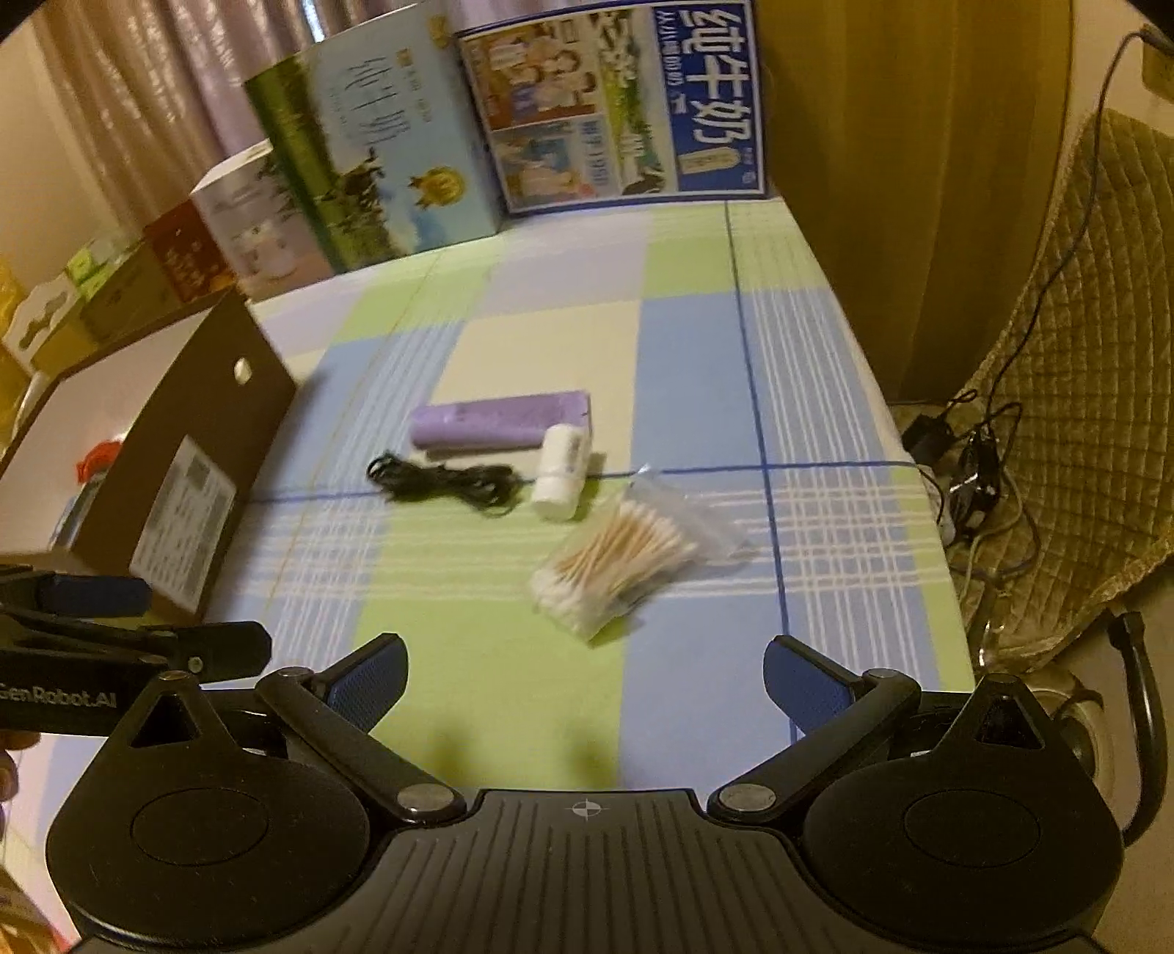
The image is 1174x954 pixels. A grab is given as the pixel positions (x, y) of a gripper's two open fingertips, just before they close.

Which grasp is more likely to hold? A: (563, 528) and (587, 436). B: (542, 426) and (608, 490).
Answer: A

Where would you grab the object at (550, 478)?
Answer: [[528, 477], [607, 481]]

